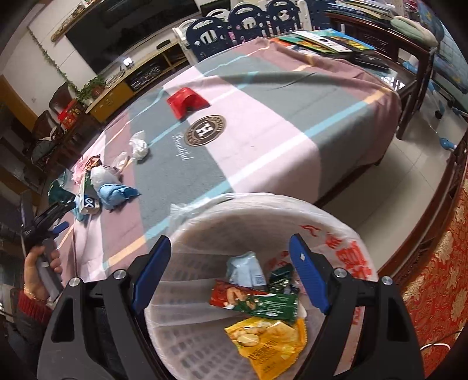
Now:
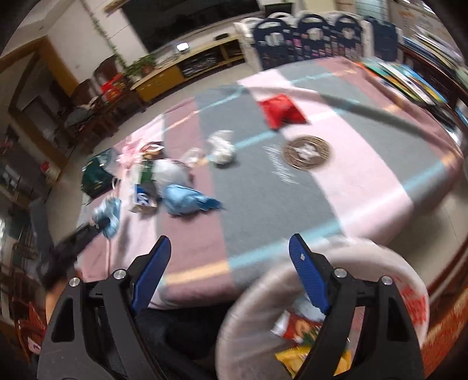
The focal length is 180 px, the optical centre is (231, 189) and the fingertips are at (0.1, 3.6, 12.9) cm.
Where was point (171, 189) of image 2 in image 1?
[102, 188]
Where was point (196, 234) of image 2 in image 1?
[124, 220]
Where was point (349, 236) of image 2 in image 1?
[239, 191]
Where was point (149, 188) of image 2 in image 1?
[92, 193]
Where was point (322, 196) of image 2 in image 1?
[214, 163]
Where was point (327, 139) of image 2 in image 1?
[224, 113]
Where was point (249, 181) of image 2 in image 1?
[159, 168]
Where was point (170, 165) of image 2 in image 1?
[100, 169]
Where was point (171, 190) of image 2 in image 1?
[102, 188]
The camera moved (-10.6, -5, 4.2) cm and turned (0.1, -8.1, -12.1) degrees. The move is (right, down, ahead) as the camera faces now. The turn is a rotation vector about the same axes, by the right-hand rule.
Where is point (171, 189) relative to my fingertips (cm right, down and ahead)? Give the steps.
In image 1: (102, 188)
Lens distortion: too large to triangulate
Estimated depth: about 27.1 cm
Right of the camera: about -9.5 cm
Down from the camera: about -0.1 cm
Offset = (right, down, depth) - fingertips = (-9.5, -0.1, 27.1) - (0.1, 3.6, 12.9) = (-9.6, -3.7, 14.2) cm
Between the fingers? no
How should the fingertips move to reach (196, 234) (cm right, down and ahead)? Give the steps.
In image 1: (124, 220)
Lens distortion: too large to triangulate
Estimated depth: about 26.4 cm
Right of the camera: about -5.4 cm
Down from the camera: about 6.9 cm
Offset = (right, down, depth) - fingertips = (-5.4, 6.9, 26.4) - (0.1, 3.6, 12.9) = (-5.5, 3.3, 13.5) cm
Between the fingers? no
